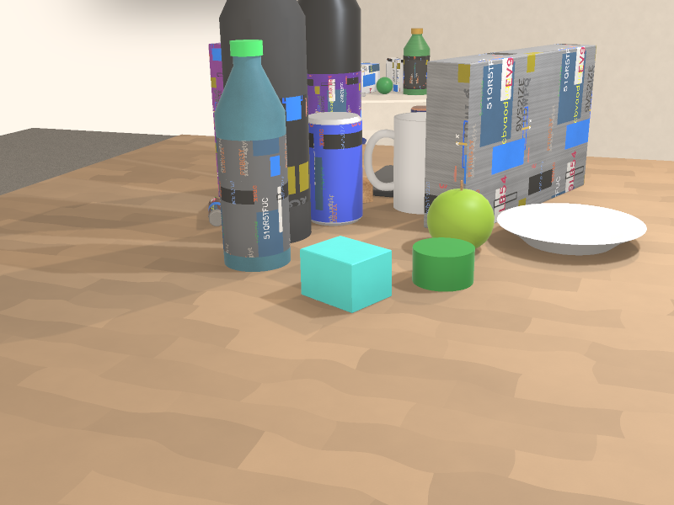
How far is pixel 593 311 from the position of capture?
0.643 m

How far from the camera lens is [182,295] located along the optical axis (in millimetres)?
693

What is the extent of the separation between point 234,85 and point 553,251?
356 mm

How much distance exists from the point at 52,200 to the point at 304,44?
0.434 m

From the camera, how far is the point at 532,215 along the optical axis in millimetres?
865

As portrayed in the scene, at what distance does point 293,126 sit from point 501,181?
0.826ft

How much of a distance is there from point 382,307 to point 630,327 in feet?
0.659

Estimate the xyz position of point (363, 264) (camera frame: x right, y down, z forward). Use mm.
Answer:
(22, 10, 644)

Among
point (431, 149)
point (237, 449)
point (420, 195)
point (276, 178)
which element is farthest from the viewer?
point (420, 195)

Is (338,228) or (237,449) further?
(338,228)

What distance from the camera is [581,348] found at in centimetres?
57.8

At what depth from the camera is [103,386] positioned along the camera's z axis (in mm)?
535

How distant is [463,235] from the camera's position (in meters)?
0.761

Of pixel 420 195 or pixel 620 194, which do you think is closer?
pixel 420 195

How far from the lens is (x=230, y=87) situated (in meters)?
0.706

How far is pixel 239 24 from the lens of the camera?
752 millimetres

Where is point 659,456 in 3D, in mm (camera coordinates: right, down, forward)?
(187, 118, 445)

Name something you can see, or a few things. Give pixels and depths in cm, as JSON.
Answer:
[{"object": "can", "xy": [335, 167], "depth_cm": 85.9}, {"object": "bottle", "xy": [252, 165], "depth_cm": 71.2}, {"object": "plate", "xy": [571, 227], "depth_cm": 85.1}, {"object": "box", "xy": [509, 124], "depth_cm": 86.2}]
